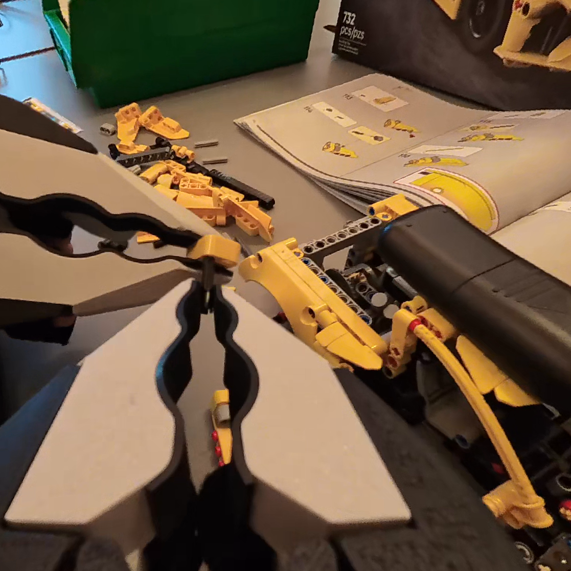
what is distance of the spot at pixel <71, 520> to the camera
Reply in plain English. It's about 5.5 centimetres away.
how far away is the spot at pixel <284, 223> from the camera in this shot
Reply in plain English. I'd estimate 33.2 centimetres.
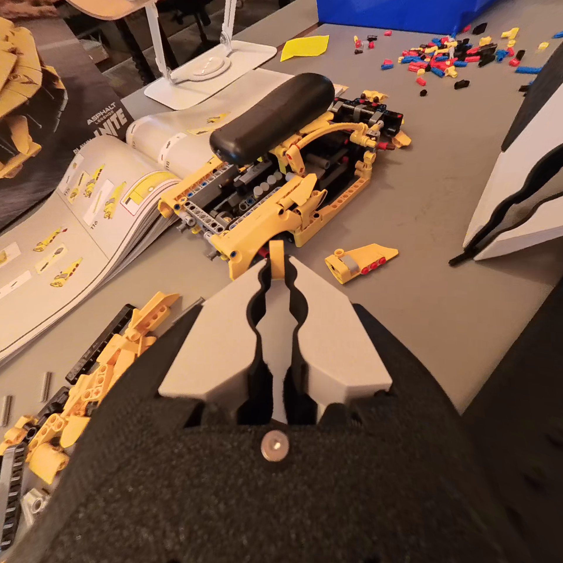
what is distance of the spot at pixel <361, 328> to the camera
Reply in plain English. It's about 8.4 centimetres away.
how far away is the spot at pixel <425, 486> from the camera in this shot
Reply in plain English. I'd estimate 4.4 centimetres.
